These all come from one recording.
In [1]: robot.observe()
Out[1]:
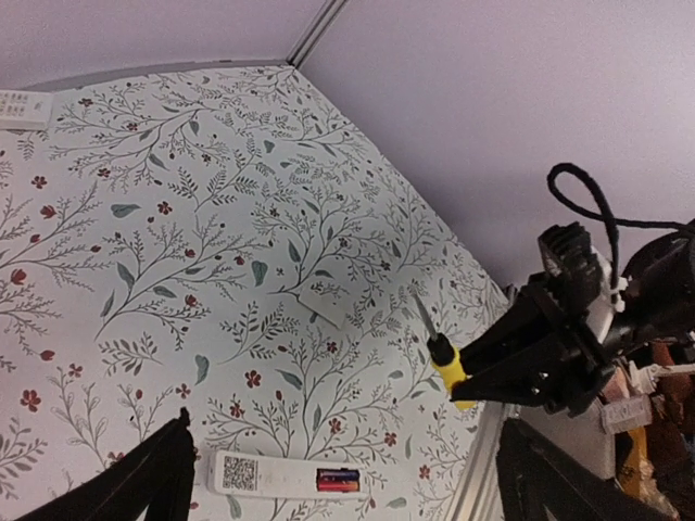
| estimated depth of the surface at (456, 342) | 54.2cm |
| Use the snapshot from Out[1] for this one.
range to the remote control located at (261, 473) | 25.5cm |
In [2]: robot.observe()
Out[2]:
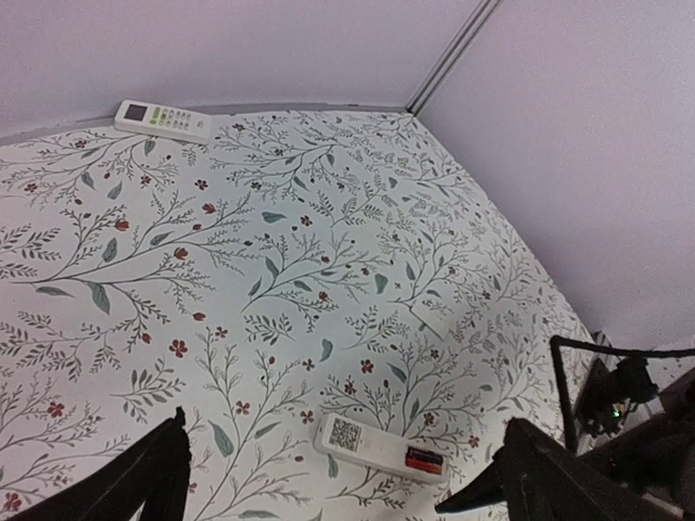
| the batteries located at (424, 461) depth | 32.8cm |
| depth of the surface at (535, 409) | 47.2cm |
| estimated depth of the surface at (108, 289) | 30.3cm |
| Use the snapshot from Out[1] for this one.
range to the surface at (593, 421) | 71.6cm |
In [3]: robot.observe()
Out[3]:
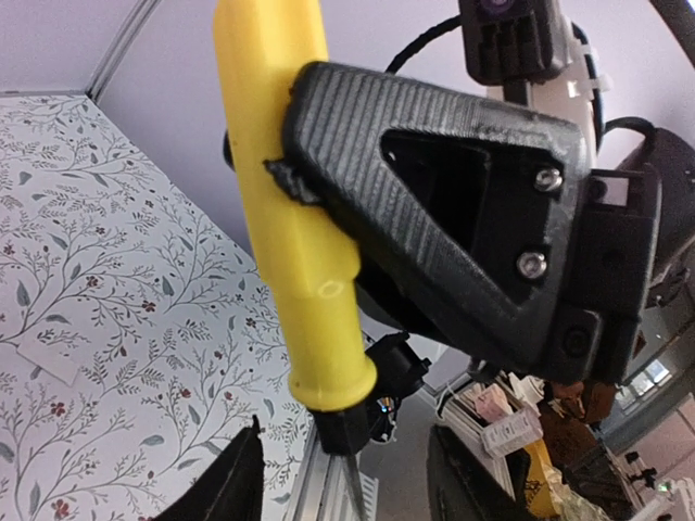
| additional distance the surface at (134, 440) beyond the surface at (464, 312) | 20.2cm |
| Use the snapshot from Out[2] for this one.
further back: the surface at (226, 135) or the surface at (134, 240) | the surface at (226, 135) |
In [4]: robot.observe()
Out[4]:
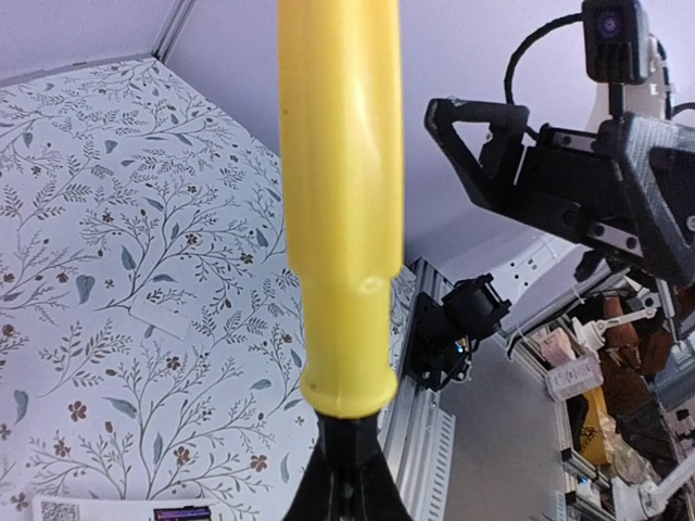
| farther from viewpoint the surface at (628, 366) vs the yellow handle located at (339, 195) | the surface at (628, 366) |
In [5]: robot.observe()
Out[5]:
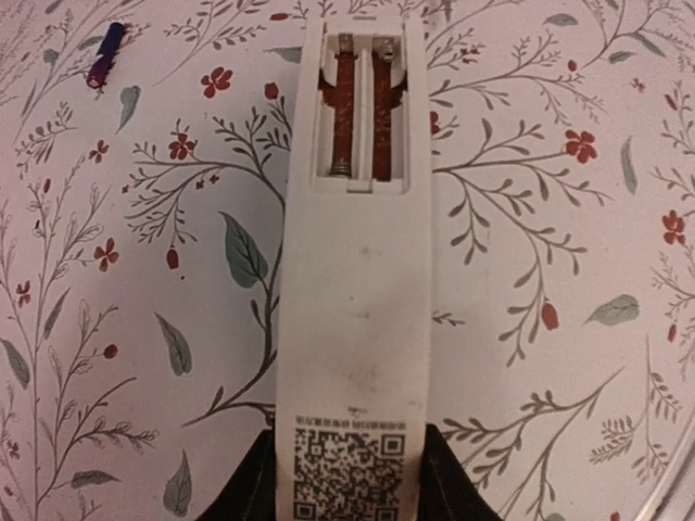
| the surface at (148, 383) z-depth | 12.8cm |
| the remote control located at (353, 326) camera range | 8.1cm |
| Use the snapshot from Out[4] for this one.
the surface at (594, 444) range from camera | 93.3cm |
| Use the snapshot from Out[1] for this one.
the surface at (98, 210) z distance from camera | 31.0cm |
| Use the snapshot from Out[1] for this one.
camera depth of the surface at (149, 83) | 44.7cm |
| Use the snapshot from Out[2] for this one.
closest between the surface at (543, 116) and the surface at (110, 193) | the surface at (110, 193) |
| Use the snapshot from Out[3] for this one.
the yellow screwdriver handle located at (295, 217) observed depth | 5.7cm |
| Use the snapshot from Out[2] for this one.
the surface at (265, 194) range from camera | 47.0cm |
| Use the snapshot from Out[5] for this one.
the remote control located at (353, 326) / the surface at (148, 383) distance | 10.0cm |
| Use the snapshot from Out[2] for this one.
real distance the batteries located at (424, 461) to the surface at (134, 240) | 37.4cm |
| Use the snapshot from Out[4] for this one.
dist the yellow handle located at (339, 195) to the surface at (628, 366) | 433.6cm |
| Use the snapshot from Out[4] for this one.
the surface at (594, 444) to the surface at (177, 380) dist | 127.9cm |
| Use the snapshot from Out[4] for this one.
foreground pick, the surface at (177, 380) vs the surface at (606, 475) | the surface at (177, 380) |
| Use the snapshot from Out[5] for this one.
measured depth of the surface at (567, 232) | 13.0cm |
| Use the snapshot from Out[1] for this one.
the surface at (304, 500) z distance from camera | 28.0cm |
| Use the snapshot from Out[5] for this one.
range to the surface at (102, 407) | 12.7cm |
